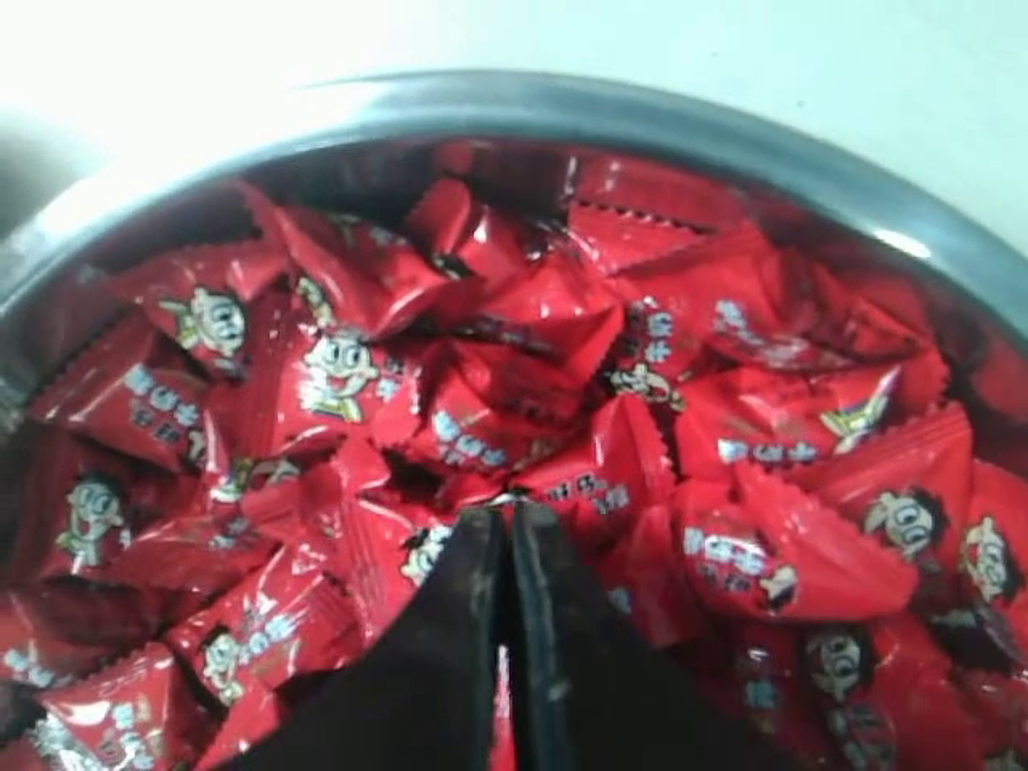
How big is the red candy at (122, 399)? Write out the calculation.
Physical size ≈ 2.5 cm
Opposite edges: (79, 358), (188, 461)
Size in pixels = √((188 − 79)² + (461 − 358)²) = 150 px
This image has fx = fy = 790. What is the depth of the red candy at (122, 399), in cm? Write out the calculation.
Depth = focal length × physical size ÷ size in pixels = 790 × 2.5 ÷ 150 = 13.2 cm
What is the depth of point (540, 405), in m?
0.122
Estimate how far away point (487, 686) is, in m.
0.073
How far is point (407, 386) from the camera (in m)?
0.129
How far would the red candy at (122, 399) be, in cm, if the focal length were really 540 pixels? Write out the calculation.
Depth = focal length × physical size ÷ size in pixels = 540 × 2.5 ÷ 150 = 9.0 cm
